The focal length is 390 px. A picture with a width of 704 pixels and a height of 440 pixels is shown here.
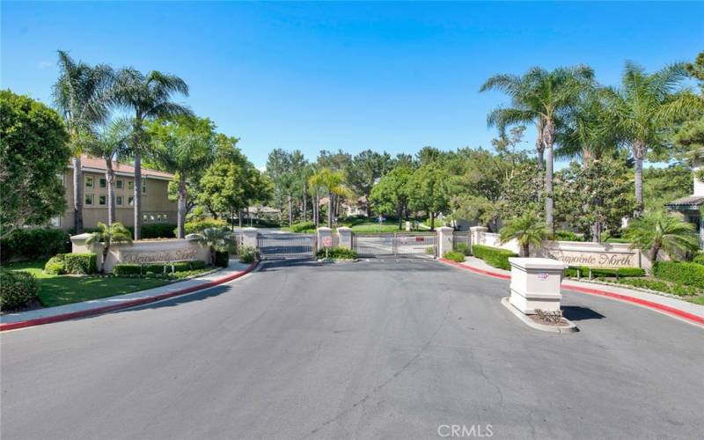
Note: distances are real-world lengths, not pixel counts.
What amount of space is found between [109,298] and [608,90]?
2660 centimetres

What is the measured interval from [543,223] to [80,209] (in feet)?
87.2

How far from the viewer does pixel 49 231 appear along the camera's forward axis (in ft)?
71.9

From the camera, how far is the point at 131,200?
36438 mm

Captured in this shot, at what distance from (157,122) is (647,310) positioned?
48.9 meters

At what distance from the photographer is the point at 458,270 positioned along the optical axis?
21922mm

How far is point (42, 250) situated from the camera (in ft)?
70.4

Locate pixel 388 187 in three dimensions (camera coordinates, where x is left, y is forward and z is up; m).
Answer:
(-6.32, 68.00, 5.71)

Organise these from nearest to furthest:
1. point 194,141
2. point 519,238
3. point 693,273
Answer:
point 693,273 → point 519,238 → point 194,141

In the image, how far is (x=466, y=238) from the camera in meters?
28.9

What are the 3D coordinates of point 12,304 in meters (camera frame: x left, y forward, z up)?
(9.66, 11.19, -2.39)

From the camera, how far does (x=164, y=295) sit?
1404 centimetres

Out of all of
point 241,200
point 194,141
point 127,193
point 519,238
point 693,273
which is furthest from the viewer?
point 241,200

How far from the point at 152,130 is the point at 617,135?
45.1 meters

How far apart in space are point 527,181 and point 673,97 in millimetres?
9842

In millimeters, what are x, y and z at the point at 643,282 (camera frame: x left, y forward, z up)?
(-12377, 16672, -2632)

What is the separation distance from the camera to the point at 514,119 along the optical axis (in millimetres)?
24844

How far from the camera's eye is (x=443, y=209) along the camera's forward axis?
6250 cm

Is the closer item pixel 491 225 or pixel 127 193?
pixel 127 193

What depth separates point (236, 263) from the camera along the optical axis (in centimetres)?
2388

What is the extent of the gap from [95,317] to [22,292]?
7.70 ft

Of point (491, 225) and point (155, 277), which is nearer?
point (155, 277)

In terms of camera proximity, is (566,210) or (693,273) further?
(566,210)
